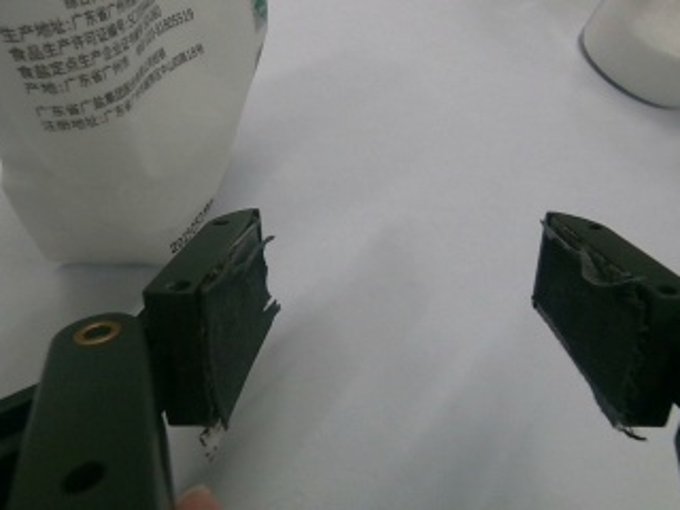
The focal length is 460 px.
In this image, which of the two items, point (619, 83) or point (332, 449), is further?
point (619, 83)

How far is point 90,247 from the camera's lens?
4.71 inches

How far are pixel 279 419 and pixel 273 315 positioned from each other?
0.027 meters

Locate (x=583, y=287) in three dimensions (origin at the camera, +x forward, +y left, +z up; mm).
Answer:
(85, -47, -6)

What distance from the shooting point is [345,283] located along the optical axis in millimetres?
144

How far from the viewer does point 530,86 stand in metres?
0.231

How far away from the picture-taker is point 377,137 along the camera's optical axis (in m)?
0.184

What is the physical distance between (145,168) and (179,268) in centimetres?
3.6

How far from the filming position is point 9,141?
0.088 m

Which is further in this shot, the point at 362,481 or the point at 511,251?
the point at 511,251

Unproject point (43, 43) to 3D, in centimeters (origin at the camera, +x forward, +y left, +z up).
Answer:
(7.5, 4.6, 3.3)

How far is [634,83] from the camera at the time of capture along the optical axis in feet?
0.794

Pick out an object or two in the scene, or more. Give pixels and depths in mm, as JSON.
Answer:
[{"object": "white bag", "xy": [113, 117], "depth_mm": 90}]

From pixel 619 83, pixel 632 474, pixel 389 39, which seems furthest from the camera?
pixel 619 83

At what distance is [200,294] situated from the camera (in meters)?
0.073

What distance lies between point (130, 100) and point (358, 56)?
141 millimetres

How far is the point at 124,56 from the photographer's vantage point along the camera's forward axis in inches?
3.40

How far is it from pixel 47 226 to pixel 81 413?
0.067 meters
